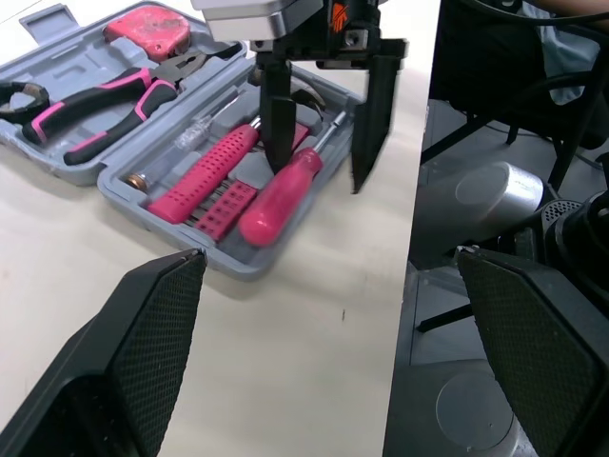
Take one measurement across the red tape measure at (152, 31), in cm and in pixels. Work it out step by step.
Real size ≈ 6.2 cm
Opposite edges: (119, 17), (187, 46)
Size in the image = √((187 − 119)² + (46 − 17)²) = 74 px
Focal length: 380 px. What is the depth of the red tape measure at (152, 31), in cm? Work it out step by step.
Distance from the camera = focal length × real size / size in the image = 380 × 6.2 / 74 = 31.8 cm
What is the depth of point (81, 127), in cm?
26.1
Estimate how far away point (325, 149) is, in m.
0.284
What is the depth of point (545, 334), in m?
0.066
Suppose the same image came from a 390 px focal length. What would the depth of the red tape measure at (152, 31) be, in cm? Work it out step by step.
Distance from the camera = focal length × real size / size in the image = 390 × 6.2 / 74 = 32.7 cm
